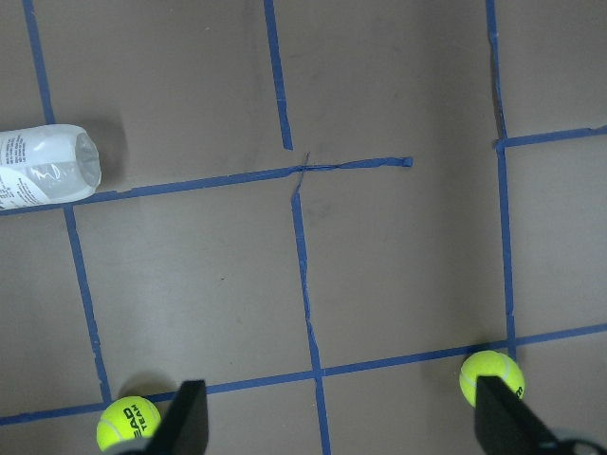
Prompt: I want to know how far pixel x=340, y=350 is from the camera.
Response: Depth: 51.8 cm.

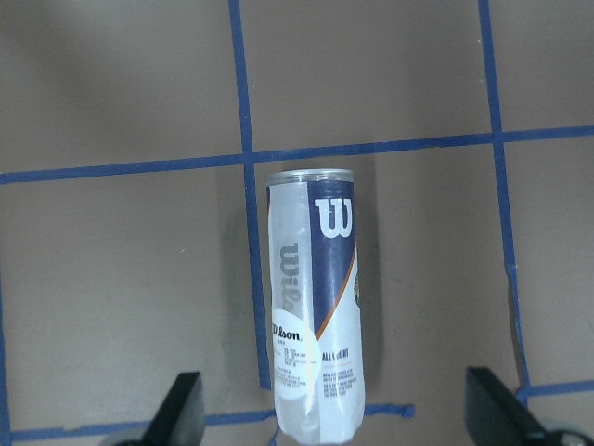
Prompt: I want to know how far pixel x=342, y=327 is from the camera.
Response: Depth: 33.6 cm.

